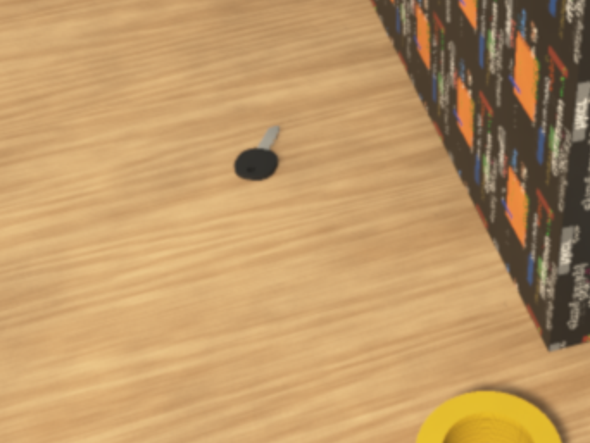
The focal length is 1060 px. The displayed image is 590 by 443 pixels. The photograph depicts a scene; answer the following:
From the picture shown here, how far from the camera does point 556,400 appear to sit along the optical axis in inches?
15.52

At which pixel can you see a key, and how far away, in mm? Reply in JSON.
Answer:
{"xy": [259, 159], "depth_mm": 506}

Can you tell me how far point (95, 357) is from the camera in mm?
431

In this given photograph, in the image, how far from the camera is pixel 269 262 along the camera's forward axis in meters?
0.460

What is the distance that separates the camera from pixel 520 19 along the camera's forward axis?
14.17 inches

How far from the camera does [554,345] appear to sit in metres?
0.408
